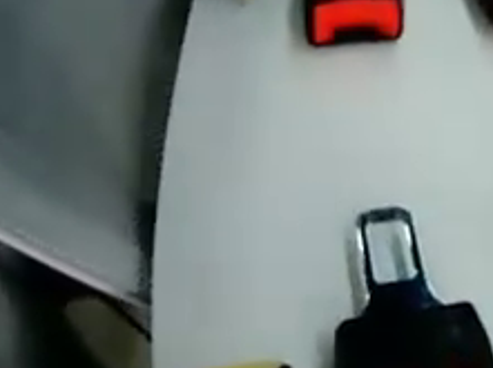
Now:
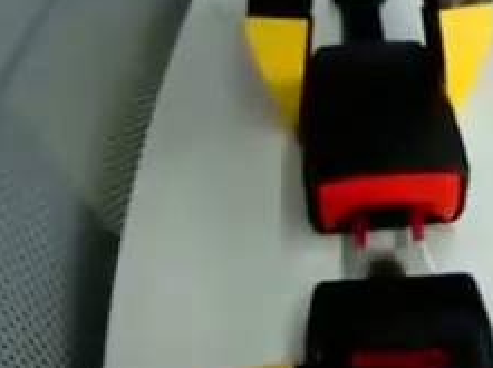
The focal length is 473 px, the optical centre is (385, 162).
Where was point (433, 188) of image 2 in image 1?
[382, 10]
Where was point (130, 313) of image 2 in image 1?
[184, 106]
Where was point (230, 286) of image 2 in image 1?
[255, 82]
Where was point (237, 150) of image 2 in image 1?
[254, 14]
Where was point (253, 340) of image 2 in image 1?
[271, 108]
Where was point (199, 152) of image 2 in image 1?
[228, 18]
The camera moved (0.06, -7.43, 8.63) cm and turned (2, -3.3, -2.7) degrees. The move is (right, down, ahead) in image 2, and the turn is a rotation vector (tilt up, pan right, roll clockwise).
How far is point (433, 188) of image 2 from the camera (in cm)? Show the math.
In image 1: (382, 10)
Lens distortion: too large to triangulate
Depth: about 14.1 cm
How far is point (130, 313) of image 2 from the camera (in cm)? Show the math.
In image 1: (184, 106)
Lens distortion: too large to triangulate
Depth: about 13.6 cm
